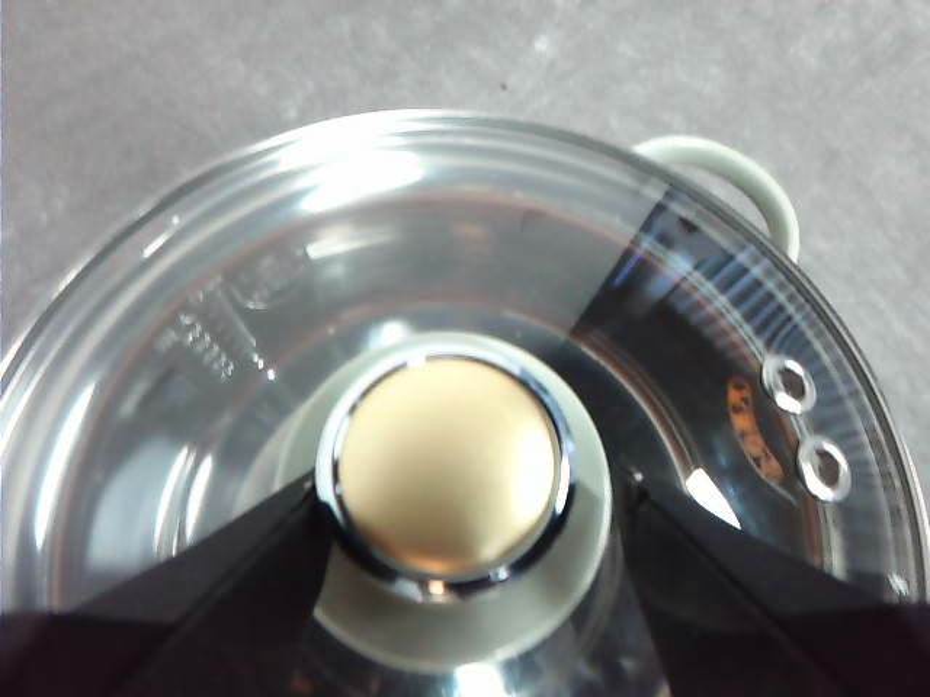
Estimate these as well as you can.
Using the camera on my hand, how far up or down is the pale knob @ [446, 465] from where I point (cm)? up: 1.2
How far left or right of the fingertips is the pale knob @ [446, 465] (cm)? left: 0.5
